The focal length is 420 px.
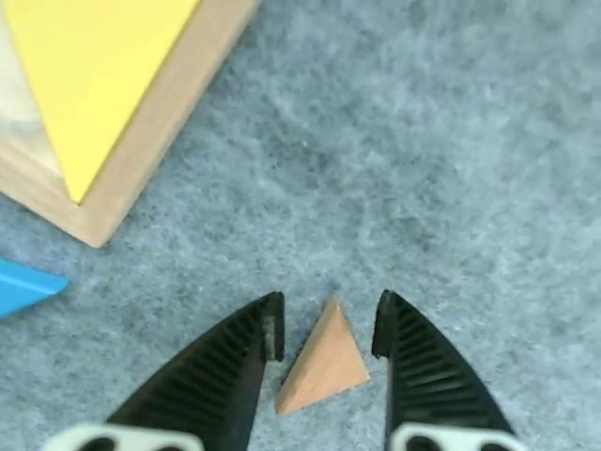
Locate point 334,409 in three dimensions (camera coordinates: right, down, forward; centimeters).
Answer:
(0.9, 6.7, 15.6)

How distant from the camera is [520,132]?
0.114 meters

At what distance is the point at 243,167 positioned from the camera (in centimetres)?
12.0

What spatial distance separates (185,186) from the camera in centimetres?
12.4

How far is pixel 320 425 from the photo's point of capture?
0.159 metres

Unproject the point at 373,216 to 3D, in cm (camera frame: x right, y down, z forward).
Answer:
(1.9, -0.3, 12.4)

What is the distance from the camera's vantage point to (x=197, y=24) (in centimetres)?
9.7

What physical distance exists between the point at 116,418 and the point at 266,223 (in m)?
0.065

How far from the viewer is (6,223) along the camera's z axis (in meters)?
0.129

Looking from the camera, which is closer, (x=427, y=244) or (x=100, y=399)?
(x=427, y=244)

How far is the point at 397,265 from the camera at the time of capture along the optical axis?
0.429ft

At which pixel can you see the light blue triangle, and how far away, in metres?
(23, 285), 0.130 metres

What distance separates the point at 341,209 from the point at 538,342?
0.262 feet

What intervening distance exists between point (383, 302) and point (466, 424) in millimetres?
47

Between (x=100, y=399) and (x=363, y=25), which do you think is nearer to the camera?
(x=363, y=25)

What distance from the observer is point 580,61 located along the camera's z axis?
0.349 feet

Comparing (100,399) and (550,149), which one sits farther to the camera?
(100,399)

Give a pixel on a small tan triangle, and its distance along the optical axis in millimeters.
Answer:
[324, 361], 138 millimeters

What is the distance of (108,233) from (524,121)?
0.119m
